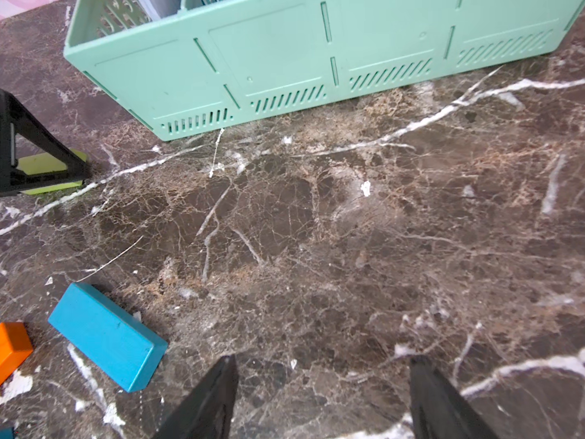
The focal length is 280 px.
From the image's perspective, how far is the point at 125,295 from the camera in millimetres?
226

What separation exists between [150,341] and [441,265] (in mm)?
195

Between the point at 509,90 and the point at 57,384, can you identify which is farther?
the point at 57,384

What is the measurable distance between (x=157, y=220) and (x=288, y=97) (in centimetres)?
14.1

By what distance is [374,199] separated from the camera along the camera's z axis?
7.50 inches

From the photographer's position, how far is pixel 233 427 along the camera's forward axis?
0.174m

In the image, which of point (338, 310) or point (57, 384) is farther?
point (57, 384)

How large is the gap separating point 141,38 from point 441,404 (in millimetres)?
220

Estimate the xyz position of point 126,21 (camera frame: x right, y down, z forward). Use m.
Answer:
(-0.130, -0.147, 0.231)

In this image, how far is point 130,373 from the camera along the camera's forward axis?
0.190 meters

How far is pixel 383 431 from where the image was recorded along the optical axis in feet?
0.493

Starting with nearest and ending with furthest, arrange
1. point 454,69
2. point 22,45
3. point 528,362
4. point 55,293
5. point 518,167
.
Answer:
point 528,362 → point 518,167 → point 454,69 → point 55,293 → point 22,45

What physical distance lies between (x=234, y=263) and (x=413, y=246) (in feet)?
0.412

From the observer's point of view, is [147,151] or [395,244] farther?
[147,151]

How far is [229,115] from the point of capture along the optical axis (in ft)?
0.771

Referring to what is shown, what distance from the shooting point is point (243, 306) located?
19.5cm

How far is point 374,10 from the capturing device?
15.7cm

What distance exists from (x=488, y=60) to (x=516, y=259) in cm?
13.8

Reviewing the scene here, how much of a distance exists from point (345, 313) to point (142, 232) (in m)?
0.174

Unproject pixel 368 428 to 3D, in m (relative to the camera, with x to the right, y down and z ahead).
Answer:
(0.043, 0.109, 0.153)

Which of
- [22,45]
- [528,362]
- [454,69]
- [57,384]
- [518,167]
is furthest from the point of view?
[22,45]

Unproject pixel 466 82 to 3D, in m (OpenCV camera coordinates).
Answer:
(0.133, -0.098, 0.196)

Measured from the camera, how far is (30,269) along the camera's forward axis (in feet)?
0.853
